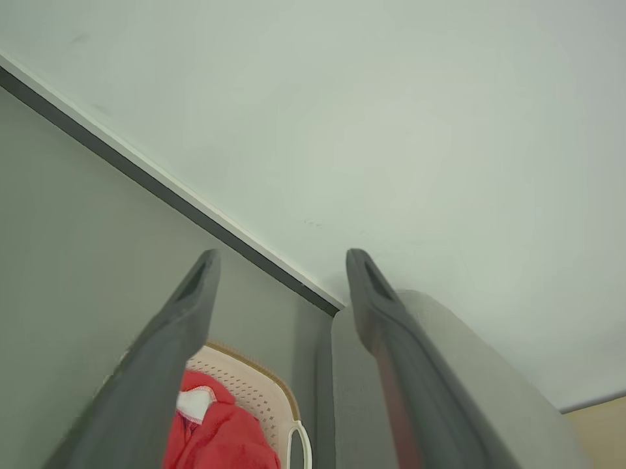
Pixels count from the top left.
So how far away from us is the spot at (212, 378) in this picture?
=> 484 mm
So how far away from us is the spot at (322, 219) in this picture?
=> 752 mm
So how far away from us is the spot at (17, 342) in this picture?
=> 358 mm
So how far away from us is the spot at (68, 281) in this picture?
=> 453 mm
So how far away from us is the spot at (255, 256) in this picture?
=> 829 mm
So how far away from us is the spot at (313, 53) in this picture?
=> 537 mm
